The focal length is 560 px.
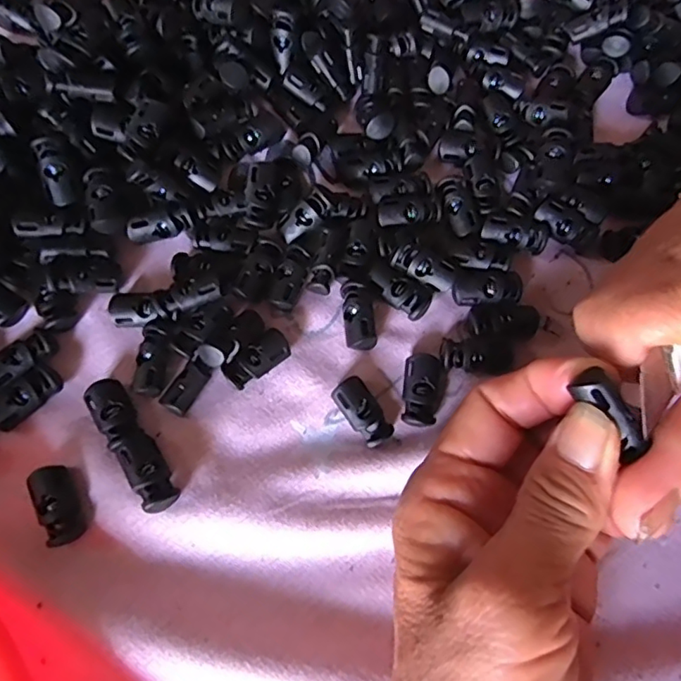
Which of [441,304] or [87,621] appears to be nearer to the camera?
[87,621]

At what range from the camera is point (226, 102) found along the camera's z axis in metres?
0.245

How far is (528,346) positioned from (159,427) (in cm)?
15.2

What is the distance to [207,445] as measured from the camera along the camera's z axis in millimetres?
219

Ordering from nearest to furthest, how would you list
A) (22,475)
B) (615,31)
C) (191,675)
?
(191,675) < (22,475) < (615,31)

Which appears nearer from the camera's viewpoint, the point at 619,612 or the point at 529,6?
the point at 619,612

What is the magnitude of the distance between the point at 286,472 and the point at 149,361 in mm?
69

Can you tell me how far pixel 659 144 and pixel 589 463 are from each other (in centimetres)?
17.1

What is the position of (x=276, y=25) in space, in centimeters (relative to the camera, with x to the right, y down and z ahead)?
(-2.8, -14.1, 24.5)

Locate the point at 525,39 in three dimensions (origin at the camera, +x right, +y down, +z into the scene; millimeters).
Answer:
(91, -148, 264)

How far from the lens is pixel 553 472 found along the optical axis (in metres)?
0.158

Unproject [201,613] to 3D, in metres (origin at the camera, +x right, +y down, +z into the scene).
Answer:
(-0.047, 0.094, 0.198)

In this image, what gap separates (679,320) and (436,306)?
0.100 metres

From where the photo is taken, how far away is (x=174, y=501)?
0.672 ft

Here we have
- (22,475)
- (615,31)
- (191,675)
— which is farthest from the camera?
(615,31)

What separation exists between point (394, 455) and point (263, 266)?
3.65 inches

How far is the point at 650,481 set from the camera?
0.147 metres

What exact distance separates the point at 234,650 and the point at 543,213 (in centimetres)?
20.6

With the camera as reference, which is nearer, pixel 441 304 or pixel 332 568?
pixel 332 568

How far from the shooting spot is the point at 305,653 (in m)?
0.193

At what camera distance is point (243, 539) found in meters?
0.208

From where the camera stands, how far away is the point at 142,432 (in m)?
0.216

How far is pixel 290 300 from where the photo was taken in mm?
228
